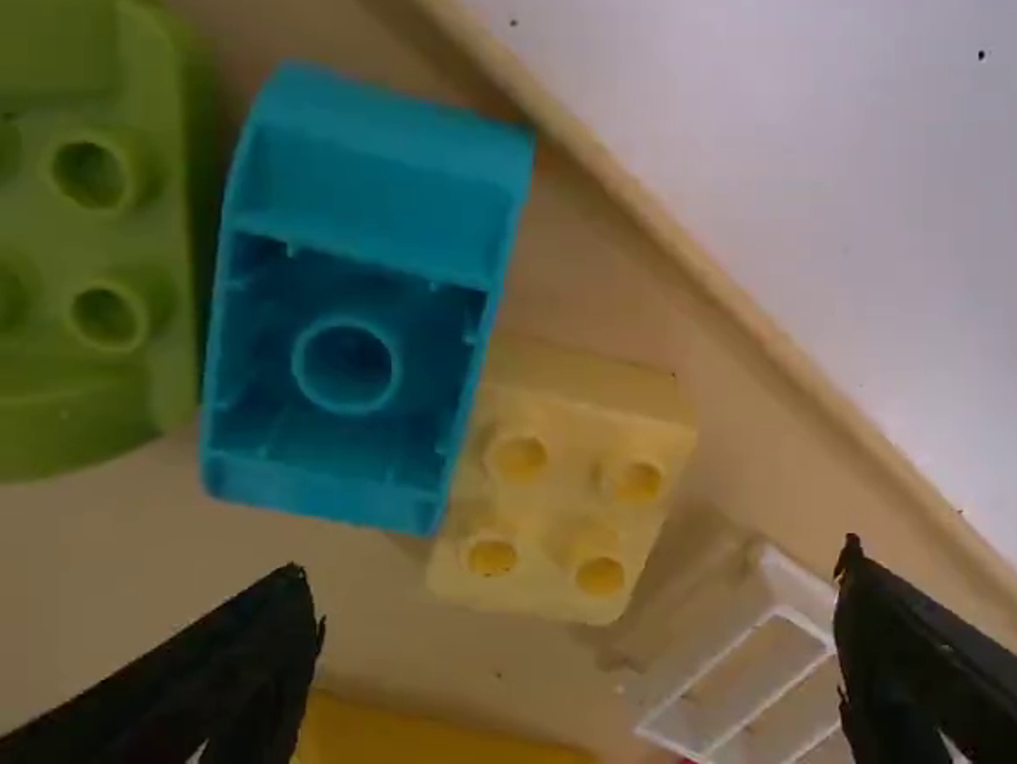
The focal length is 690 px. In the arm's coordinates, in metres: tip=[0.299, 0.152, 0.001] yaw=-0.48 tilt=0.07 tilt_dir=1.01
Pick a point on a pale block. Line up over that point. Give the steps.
Pale block: pixel (568, 483)
Where the gripper would land: (577, 569)
Error right in the picture ≈ -0.001 m
Error up in the picture ≈ 0.014 m
Picture right, in the arm's axes = (cos(yaw), sin(yaw)) = (cos(-0.48), sin(-0.48)) = (0.887, -0.462)
Picture up, in the arm's axes = (-sin(yaw), cos(yaw)) = (0.462, 0.887)
Move = error right × picture right + error up × picture up = -0.001 × (0.887, -0.462) + 0.014 × (0.462, 0.887) = (0.006, 0.013) m
New position = tip + move = (0.299, 0.152) + (0.006, 0.013) = (0.305, 0.165) m
Length of the move = √(0.006² + 0.013²) = 0.014 m
Lined up before the move (within 0.02 m)? 0.014 < 0.02, so yes
